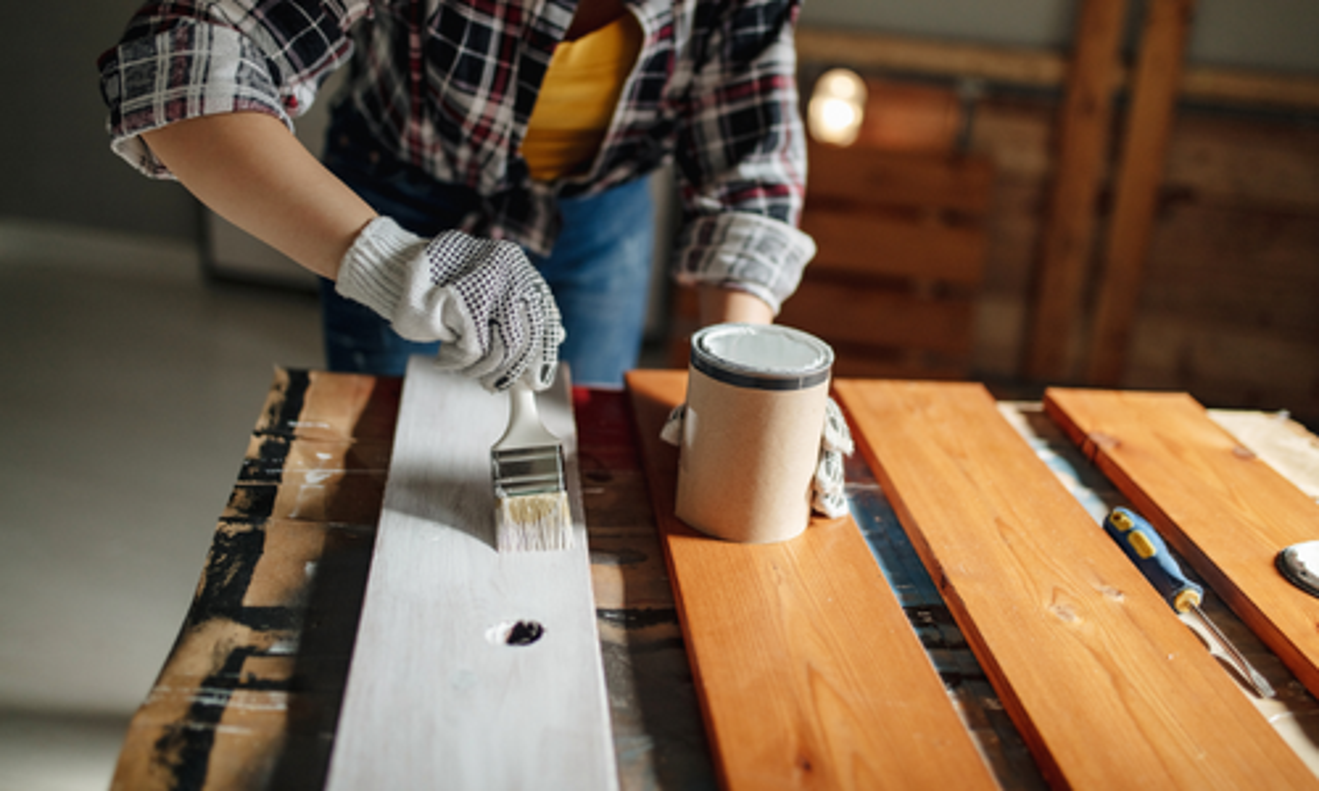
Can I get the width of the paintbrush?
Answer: 5 centimetres.
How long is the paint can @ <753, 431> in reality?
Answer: 14 centimetres.
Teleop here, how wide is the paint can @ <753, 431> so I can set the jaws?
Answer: 9 centimetres.
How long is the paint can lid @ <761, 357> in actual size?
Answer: 10 centimetres.
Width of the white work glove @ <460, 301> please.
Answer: 9 centimetres.
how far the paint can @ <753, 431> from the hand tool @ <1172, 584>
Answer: 30 centimetres.
